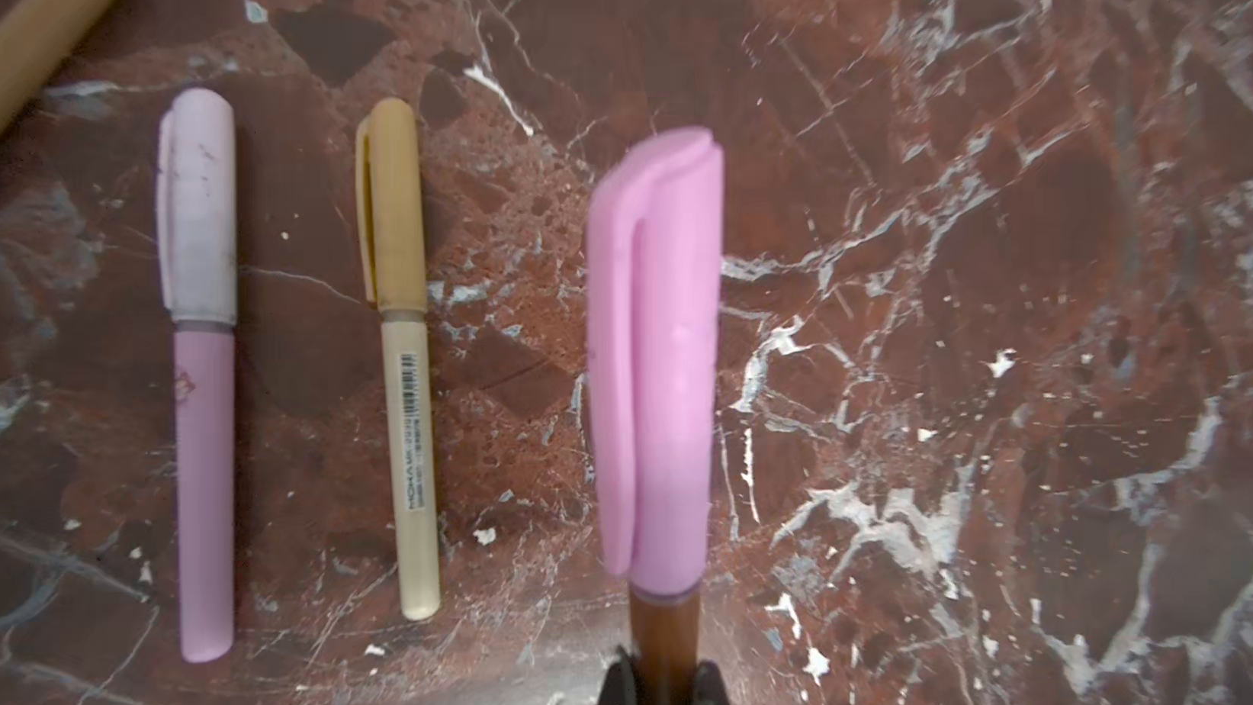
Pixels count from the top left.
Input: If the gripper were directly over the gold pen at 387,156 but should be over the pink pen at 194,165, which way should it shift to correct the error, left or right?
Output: Left.
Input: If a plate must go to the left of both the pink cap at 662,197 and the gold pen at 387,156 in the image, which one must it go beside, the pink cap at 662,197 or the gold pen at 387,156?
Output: The gold pen.
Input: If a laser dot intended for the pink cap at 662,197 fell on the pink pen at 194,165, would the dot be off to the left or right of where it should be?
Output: Left.
